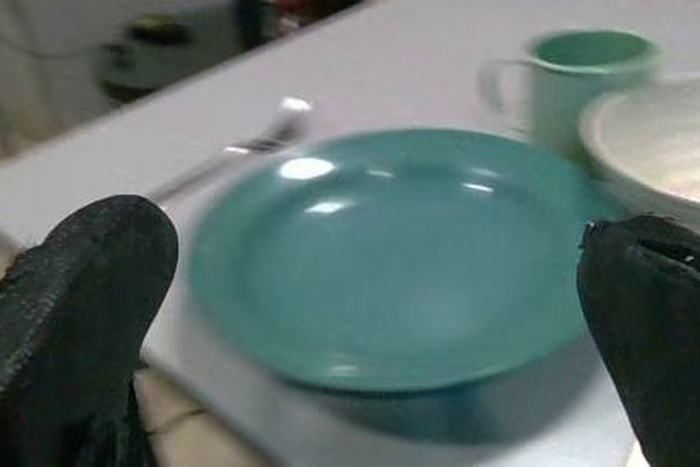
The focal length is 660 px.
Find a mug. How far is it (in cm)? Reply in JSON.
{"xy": [561, 75], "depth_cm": 39.3}
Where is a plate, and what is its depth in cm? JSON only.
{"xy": [399, 261], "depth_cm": 35.8}
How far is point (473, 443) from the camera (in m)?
0.268
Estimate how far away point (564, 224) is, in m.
0.350
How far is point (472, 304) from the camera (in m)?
0.321
